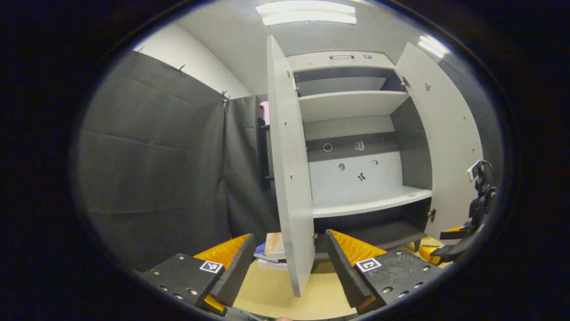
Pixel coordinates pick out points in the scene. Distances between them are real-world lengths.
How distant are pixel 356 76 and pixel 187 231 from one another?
128.7cm

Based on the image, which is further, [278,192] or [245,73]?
[245,73]

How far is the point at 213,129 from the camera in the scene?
3.365ft

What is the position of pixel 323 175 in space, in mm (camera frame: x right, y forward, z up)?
(194, 699, -74)

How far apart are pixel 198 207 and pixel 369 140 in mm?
1088

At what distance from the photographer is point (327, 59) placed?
1.426 feet

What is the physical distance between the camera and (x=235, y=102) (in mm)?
1197

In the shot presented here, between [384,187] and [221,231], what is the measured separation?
1097mm

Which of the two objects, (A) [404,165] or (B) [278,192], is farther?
(A) [404,165]

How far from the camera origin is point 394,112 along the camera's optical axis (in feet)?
1.775

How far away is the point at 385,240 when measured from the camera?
15.01 inches

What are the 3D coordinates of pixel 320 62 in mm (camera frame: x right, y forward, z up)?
(147, 441, 476)

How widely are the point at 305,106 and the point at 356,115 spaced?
12.54 inches

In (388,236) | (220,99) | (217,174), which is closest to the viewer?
(388,236)

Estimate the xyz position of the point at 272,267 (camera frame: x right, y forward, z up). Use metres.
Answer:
(-0.054, 0.448, -0.500)

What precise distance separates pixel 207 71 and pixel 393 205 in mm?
1977

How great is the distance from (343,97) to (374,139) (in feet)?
1.091

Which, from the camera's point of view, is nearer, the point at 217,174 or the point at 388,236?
the point at 388,236

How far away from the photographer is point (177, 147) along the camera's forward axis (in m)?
0.675

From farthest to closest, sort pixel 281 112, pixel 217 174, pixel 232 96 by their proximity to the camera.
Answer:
pixel 232 96 > pixel 217 174 > pixel 281 112

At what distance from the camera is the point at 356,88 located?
0.597 m

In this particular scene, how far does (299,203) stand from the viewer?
0.795 feet

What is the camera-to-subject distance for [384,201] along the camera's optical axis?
0.404m
